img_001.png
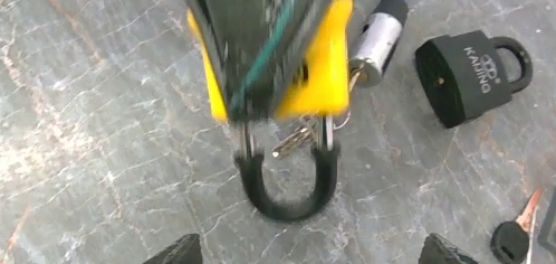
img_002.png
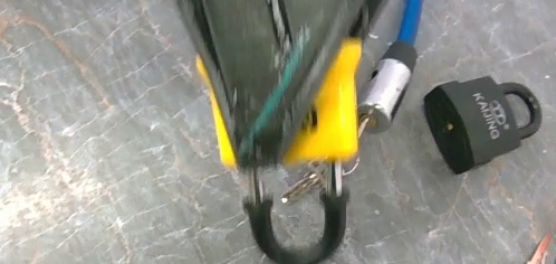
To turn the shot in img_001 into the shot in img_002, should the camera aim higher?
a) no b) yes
b
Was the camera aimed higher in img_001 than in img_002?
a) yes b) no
b
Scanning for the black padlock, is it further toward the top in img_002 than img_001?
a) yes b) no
b
